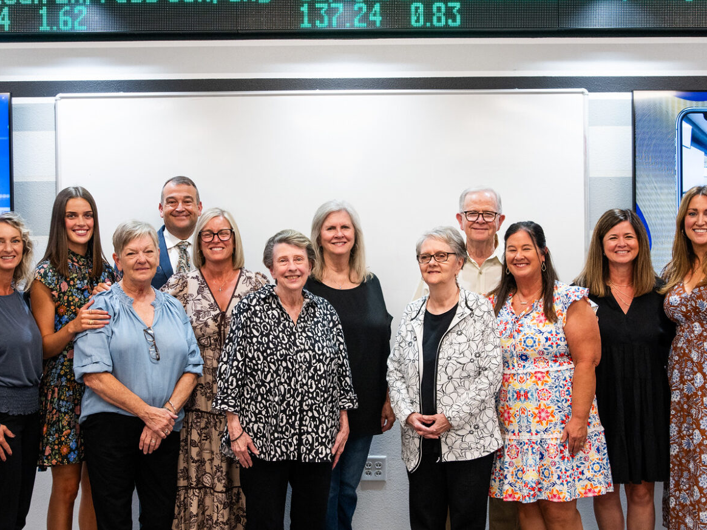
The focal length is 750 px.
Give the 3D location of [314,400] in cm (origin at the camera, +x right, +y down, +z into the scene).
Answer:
(-15, 53, 291)

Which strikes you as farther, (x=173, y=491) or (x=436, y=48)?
(x=436, y=48)

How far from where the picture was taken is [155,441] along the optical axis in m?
2.94

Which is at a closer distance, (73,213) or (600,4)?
(73,213)

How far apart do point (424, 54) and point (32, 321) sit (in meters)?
2.33

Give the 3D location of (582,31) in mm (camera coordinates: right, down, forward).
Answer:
(1189, -1211, 3951)

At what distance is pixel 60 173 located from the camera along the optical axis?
3.85 meters

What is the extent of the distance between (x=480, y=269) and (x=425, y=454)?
928 millimetres

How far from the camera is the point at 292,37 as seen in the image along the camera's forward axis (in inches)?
155

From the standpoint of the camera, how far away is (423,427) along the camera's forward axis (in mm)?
2950

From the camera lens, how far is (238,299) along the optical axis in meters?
3.14

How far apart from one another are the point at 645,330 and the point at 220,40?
253cm

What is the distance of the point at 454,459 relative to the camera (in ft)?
9.71

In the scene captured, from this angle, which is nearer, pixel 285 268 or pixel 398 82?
pixel 285 268

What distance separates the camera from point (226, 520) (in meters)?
3.15

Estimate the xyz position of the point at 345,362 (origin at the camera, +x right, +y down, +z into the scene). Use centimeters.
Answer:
(-4, 40, 304)

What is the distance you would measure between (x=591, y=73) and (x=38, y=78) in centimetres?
289

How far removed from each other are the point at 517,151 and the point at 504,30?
630 millimetres

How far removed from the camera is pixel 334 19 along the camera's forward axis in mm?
3869

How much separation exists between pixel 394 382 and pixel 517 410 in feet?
1.69

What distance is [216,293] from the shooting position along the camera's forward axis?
3.21 m
